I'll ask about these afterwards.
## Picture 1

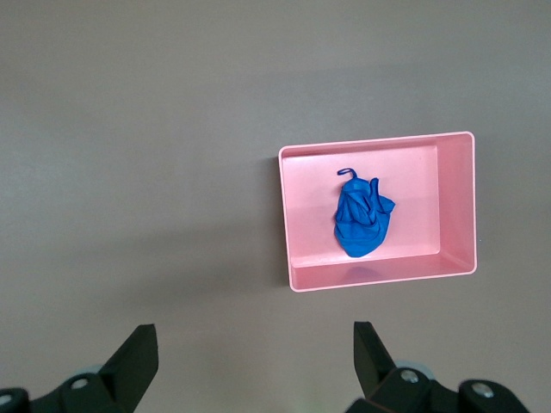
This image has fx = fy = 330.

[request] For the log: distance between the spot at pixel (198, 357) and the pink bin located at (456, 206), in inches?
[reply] 22.6 in
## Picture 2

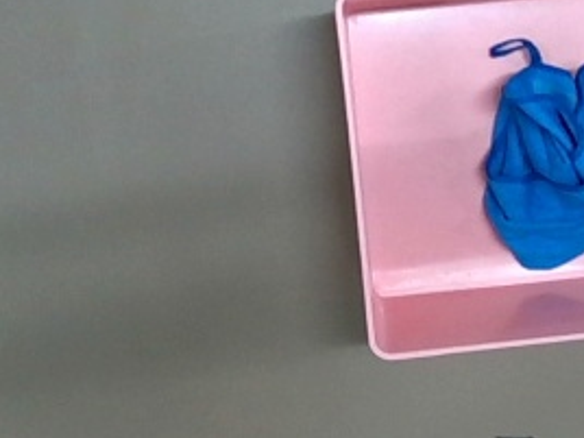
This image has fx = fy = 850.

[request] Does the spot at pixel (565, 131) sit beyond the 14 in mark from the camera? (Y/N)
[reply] Y
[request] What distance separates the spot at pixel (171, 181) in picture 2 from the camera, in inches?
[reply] 24.9 in
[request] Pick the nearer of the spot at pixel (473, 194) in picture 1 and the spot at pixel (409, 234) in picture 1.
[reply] the spot at pixel (473, 194) in picture 1
